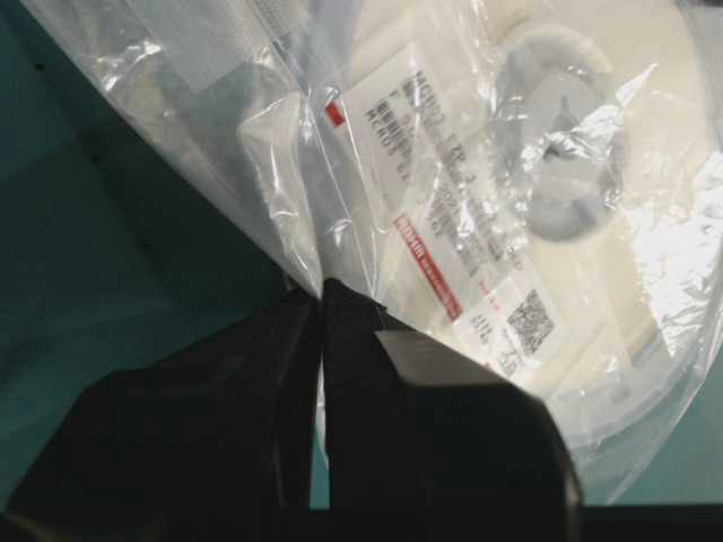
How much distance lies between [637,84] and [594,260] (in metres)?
0.058

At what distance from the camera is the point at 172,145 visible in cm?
16.0

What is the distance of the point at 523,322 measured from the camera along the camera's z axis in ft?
0.647

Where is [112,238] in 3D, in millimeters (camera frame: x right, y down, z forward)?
(-46, -5, 141)

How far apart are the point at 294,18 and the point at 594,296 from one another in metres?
0.120

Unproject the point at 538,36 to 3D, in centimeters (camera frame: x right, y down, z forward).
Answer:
(5.3, -6.4, 19.9)

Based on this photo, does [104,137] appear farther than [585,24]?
No

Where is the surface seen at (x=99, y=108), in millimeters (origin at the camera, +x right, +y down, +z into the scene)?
(-48, -31, 140)

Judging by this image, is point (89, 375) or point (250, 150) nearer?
point (89, 375)

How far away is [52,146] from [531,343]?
0.132 metres

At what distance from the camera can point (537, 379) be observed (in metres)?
0.201

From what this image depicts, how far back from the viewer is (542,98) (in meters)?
0.199

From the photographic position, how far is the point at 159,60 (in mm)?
156

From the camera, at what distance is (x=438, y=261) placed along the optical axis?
183 millimetres

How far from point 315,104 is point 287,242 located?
0.110 ft

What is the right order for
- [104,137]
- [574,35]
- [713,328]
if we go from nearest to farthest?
1. [104,137]
2. [574,35]
3. [713,328]

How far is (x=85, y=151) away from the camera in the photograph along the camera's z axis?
13.7cm

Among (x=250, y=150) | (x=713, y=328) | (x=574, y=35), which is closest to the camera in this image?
(x=250, y=150)

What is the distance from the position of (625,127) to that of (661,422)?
0.323 feet

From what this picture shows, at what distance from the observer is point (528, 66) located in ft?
0.647

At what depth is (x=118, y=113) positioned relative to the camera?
0.492 ft

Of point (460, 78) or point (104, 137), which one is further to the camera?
point (460, 78)
